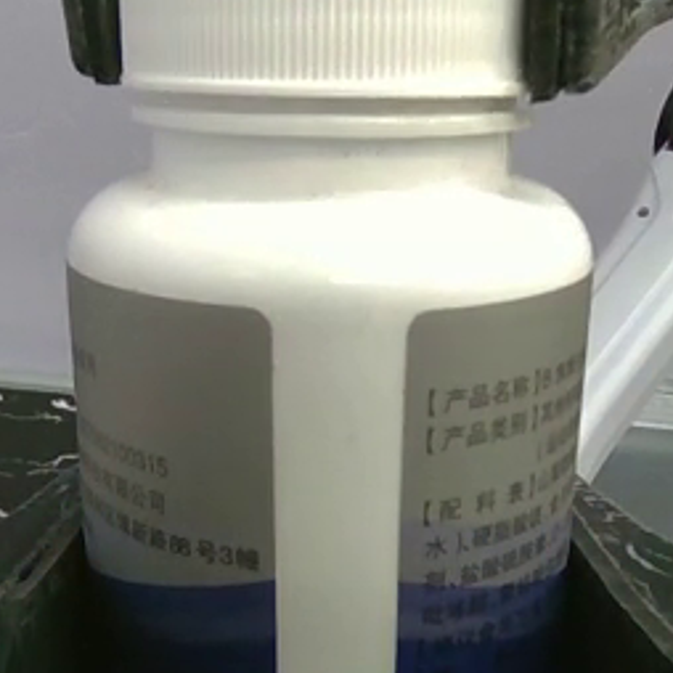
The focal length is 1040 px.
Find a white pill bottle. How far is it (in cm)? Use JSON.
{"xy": [329, 306], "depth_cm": 8.1}
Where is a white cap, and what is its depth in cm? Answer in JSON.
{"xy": [271, 14], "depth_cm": 7.9}
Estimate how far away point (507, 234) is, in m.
0.087
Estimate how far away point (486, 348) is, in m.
0.085
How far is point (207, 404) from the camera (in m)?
0.085
